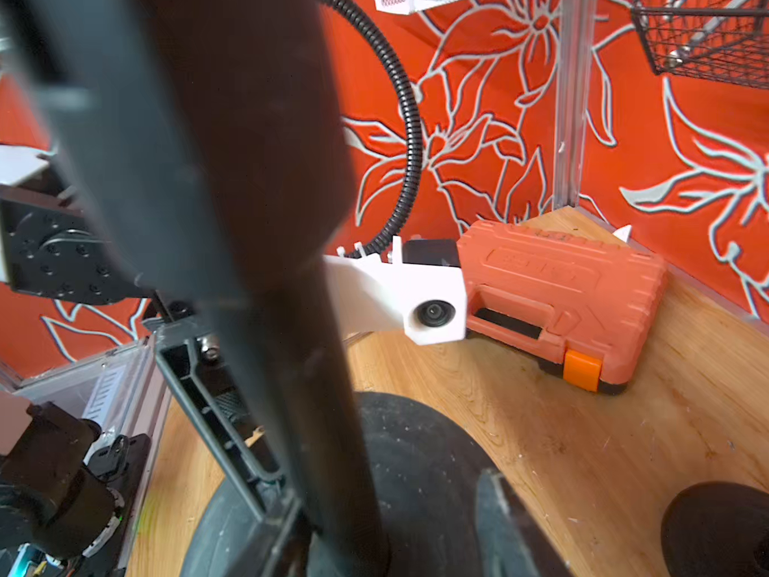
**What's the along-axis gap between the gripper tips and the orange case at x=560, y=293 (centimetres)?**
In the pointing direction, the distance still to close between the jaws and the orange case at x=560, y=293 is 33.9 cm.

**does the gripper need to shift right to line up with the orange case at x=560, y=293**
Yep.

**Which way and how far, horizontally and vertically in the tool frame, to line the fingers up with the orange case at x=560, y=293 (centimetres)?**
The sideways and vertical offset from the gripper's axis to the orange case at x=560, y=293 is 19.1 cm right and 13.2 cm down.

